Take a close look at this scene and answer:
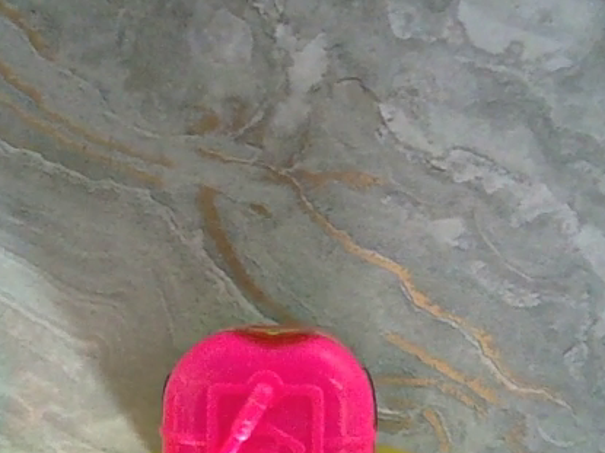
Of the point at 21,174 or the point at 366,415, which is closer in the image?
the point at 366,415

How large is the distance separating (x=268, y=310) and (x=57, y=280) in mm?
36

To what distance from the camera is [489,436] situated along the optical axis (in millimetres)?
98

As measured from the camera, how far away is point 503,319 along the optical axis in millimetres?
99

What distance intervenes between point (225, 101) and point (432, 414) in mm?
64

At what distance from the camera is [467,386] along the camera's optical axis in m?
0.098

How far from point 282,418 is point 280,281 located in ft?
0.118

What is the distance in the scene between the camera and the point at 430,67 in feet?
0.322

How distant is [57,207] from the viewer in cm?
9.2

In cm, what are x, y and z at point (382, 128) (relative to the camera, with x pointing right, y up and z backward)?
(1.3, 1.6, -9.7)

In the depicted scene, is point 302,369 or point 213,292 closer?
point 302,369

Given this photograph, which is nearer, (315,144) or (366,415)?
(366,415)

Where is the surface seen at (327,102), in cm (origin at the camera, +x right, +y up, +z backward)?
(0.4, 2.0, -9.6)

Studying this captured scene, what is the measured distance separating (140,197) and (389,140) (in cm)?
4.3

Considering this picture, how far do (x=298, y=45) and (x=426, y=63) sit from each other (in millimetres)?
22

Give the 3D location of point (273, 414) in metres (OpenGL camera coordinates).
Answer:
(-0.003, -0.021, -0.062)

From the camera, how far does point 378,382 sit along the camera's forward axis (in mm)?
97

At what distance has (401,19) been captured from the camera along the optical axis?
0.320ft

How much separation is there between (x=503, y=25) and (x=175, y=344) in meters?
0.077

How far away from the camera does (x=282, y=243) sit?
0.096 meters

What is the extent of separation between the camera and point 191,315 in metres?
0.094
